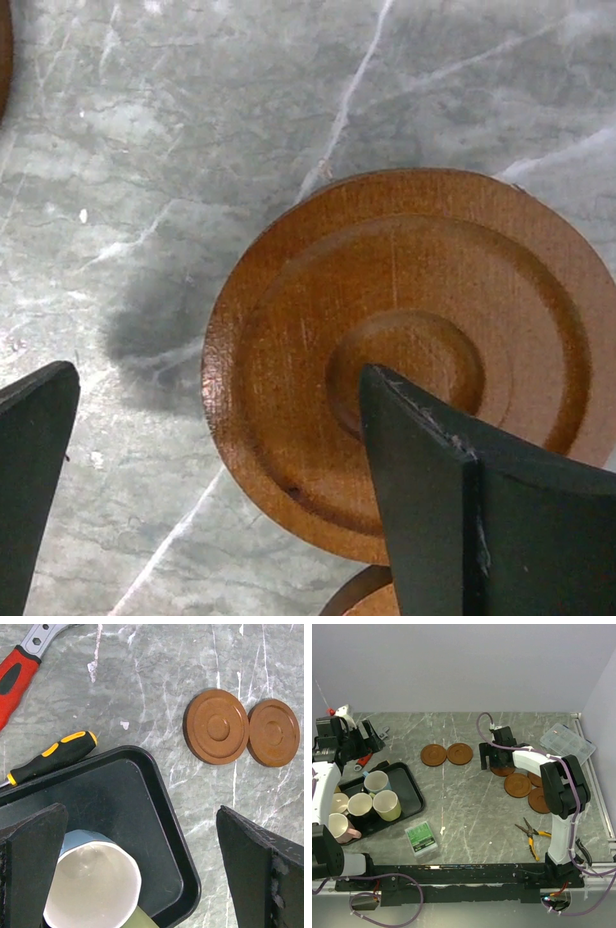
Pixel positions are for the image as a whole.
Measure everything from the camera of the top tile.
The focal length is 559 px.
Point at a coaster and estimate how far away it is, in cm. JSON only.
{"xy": [287, 358], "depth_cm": 15.0}
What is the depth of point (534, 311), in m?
0.136
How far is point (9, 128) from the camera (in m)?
0.153
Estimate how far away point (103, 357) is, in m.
0.165
